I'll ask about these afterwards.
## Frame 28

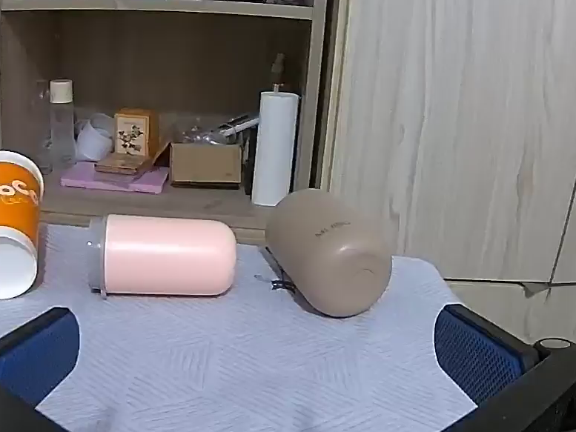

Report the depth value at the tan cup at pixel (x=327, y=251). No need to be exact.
410 mm
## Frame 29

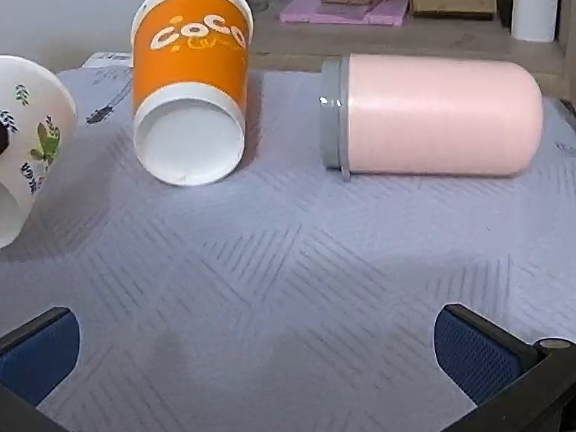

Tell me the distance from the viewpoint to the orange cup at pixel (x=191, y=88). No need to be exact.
280 mm
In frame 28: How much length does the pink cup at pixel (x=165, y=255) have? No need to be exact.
113 mm
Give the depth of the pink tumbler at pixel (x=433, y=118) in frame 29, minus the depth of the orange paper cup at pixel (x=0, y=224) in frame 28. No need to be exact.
-141 mm
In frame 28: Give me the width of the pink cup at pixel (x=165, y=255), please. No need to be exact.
63 mm
